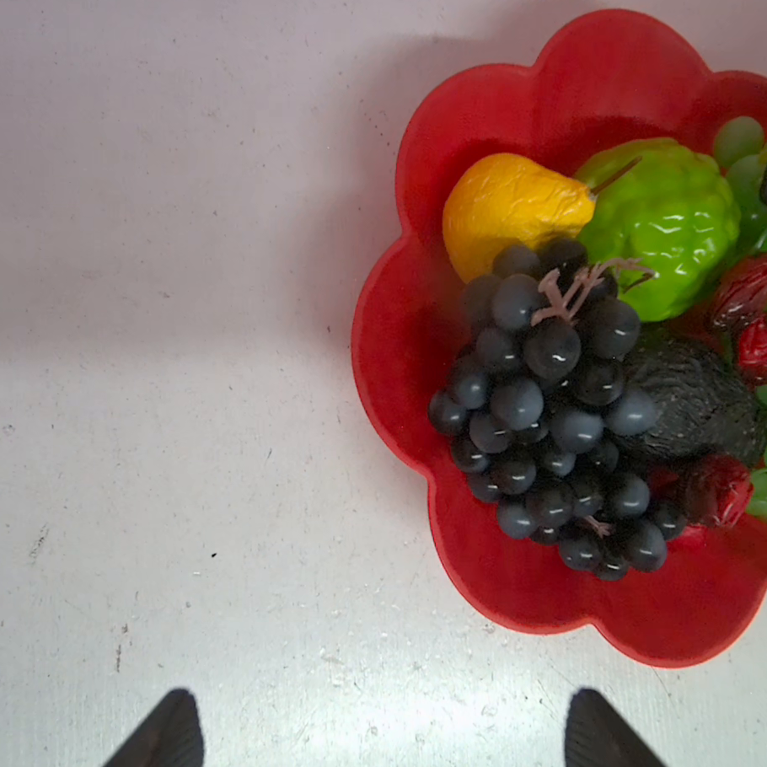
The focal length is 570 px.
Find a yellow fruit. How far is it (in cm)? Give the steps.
Position in the image: (514, 204)
Endpoints: (489, 156), (529, 246)
Size in the image = sqrt((529 - 489)**2 + (246 - 156)**2) = 98 px
True size ~ 3.9 cm
Depth = focal length * true size / size in the image = 570 * 3.9 / 98 = 22.7 cm
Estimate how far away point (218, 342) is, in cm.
24.7
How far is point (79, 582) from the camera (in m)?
0.231
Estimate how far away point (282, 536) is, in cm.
25.0
